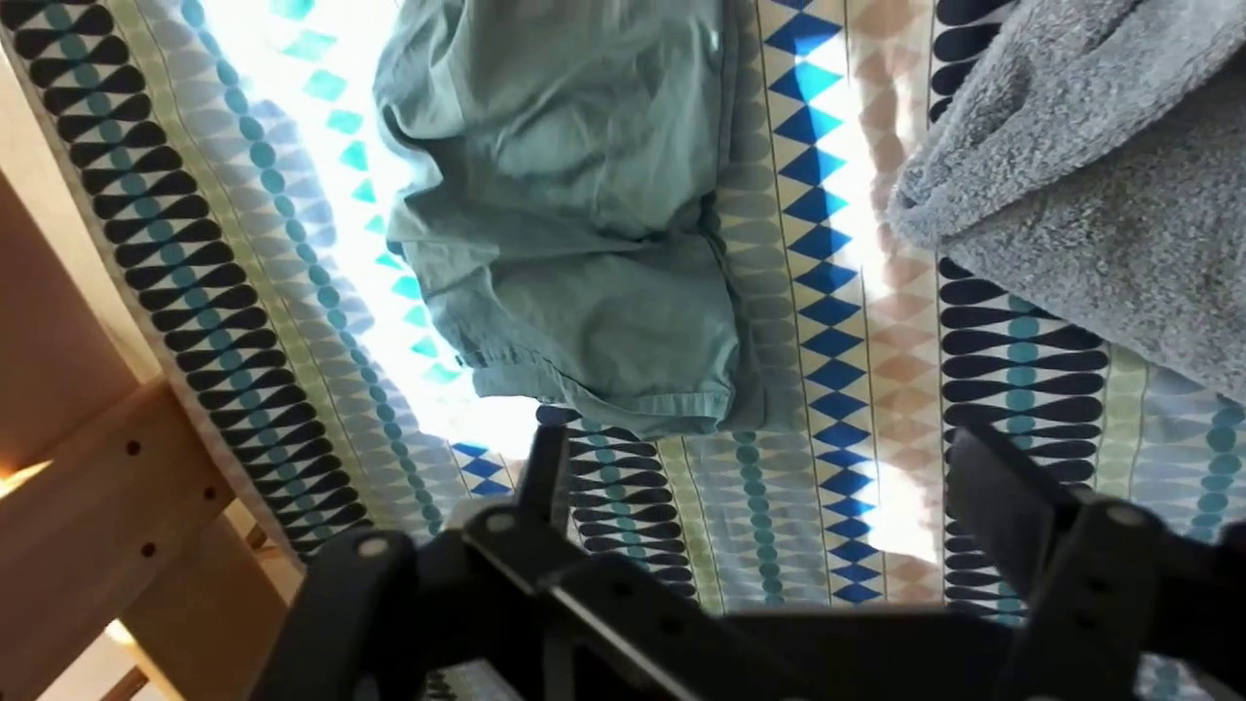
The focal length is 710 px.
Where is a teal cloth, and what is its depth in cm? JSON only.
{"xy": [556, 98], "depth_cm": 40.0}
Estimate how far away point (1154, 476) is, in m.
0.475
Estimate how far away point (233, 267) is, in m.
0.573
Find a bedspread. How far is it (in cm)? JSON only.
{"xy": [201, 100], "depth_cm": 49.8}
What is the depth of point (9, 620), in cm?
48.9
